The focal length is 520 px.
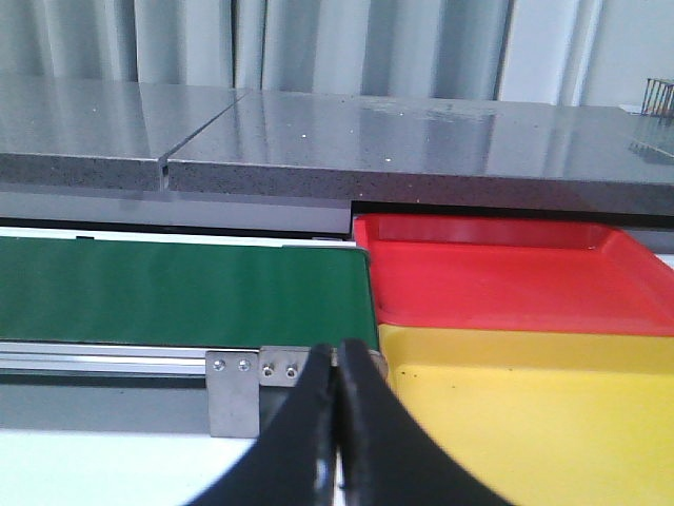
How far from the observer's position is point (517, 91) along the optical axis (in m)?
1.173

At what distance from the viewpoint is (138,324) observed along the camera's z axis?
0.343 metres

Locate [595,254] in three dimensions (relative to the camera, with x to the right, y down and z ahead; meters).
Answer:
(0.318, 0.017, 0.634)

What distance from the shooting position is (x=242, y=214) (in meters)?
0.648

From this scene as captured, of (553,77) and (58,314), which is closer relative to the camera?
(58,314)

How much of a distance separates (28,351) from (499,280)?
1.442 feet

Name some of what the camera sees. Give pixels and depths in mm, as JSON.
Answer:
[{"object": "red tray", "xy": [506, 274], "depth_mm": 579}, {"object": "yellow tray", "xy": [527, 412], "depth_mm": 377}]

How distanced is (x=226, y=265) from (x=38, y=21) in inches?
42.93

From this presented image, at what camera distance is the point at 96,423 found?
0.355m

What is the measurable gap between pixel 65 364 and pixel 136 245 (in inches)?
5.72

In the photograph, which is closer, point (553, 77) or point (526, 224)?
point (526, 224)

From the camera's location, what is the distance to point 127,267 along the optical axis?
16.30 inches

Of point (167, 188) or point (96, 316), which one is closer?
point (96, 316)

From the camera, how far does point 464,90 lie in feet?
3.983

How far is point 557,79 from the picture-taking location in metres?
1.146

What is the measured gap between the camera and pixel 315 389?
0.090 metres

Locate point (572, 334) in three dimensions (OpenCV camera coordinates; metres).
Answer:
(0.191, 0.075, 0.419)

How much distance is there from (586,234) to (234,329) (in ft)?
1.579
